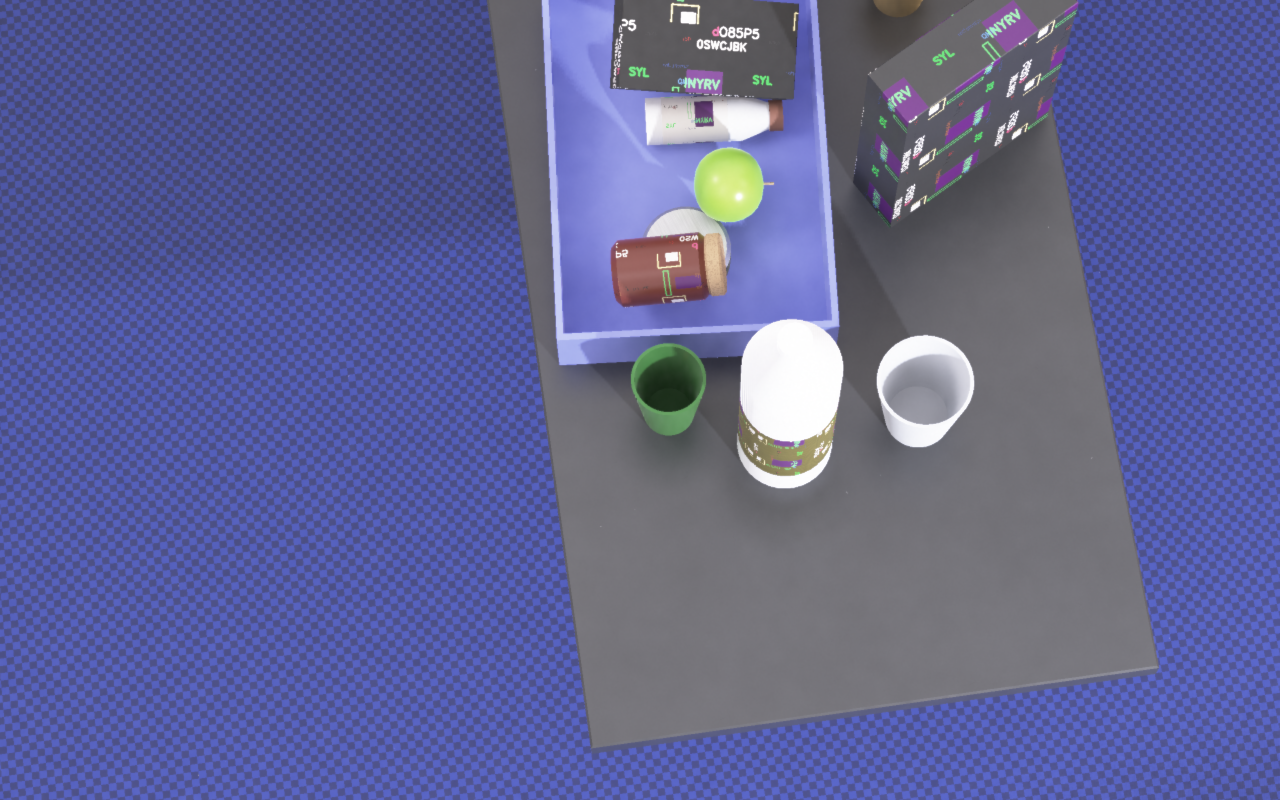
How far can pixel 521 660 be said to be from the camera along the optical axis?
3709 millimetres

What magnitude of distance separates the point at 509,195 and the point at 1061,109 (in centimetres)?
64.3

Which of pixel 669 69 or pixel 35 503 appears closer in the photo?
pixel 669 69

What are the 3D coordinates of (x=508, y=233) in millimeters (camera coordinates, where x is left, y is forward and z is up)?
(150, 3855, 190)

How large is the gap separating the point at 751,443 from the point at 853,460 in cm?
13.9

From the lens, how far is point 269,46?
392.6 centimetres

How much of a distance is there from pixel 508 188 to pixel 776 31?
2.491ft

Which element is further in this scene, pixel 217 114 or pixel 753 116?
pixel 217 114

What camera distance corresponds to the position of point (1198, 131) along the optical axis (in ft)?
12.736

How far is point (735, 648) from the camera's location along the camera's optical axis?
3.095 meters

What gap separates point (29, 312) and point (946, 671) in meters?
1.275

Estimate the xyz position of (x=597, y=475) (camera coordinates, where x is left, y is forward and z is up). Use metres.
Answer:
(0.040, 3.144, -0.070)

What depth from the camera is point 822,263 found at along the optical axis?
3200 millimetres

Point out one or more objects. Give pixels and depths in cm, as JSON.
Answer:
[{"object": "jar", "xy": [668, 269], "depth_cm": 309.7}]

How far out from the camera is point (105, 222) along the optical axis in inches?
152.13

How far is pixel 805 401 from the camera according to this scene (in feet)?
9.533

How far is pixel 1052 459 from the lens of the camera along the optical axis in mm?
3144

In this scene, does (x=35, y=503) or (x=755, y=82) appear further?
(x=35, y=503)
